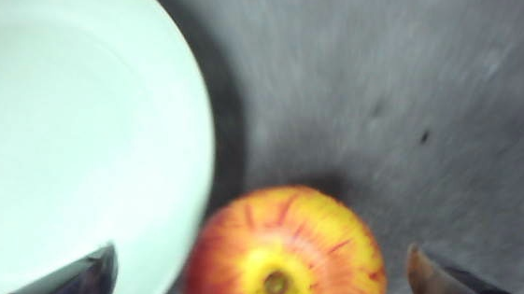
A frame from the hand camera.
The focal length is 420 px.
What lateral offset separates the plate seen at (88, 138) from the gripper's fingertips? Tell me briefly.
3.3 in to the left or so.
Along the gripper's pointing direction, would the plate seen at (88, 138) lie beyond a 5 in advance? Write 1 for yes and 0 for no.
0
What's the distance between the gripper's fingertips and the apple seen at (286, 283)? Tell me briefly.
0.4 in from the fingertips.
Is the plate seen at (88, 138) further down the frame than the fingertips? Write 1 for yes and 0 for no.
0.
